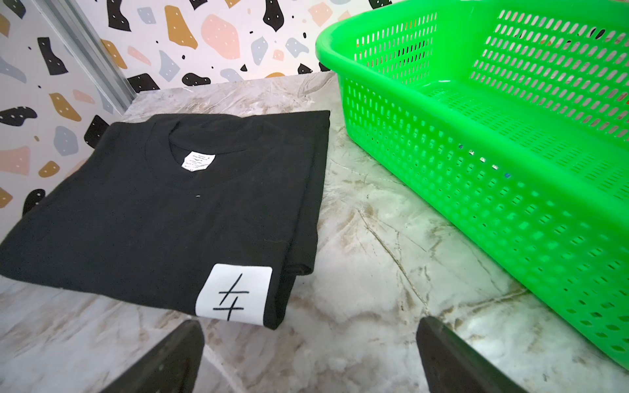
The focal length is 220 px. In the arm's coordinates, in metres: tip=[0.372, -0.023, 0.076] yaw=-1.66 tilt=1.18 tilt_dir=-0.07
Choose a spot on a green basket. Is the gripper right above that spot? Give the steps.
Green basket: pixel (483, 90)
Where the gripper would land: (317, 352)
Error right in the picture ≈ 0.227 m
Error up in the picture ≈ 0.269 m
Picture right, in the arm's axes = (cos(yaw), sin(yaw)) = (cos(-1.66), sin(-1.66)) = (-0.089, -0.996)
Picture up, in the arm's axes = (-sin(yaw), cos(yaw)) = (0.996, -0.089)
Move = error right × picture right + error up × picture up = 0.227 × (-0.089, -0.996) + 0.269 × (0.996, -0.089) = (0.248, -0.250) m
Goal = tip + move = (0.372, -0.023) + (0.248, -0.250) = (0.620, -0.273) m
Distance to move = √(0.248² + (-0.250)²) = 0.352 m
Lined up (within 0.02 m)? 0.352 ≥ 0.02, so no
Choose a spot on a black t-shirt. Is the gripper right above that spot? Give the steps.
Black t-shirt: pixel (191, 239)
Where the gripper would land: (317, 352)
Error right in the picture ≈ -0.105 m
Error up in the picture ≈ 0.075 m
Picture right, in the arm's axes = (cos(yaw), sin(yaw)) = (cos(-1.66), sin(-1.66)) = (-0.089, -0.996)
Picture up, in the arm's axes = (-sin(yaw), cos(yaw)) = (0.996, -0.089)
Move = error right × picture right + error up × picture up = -0.105 × (-0.089, -0.996) + 0.075 × (0.996, -0.089) = (0.084, 0.098) m
Goal = tip + move = (0.372, -0.023) + (0.084, 0.098) = (0.456, 0.075) m
Distance to move = √(0.084² + 0.098²) = 0.129 m
Lined up (within 0.02 m)? 0.129 ≥ 0.02, so no
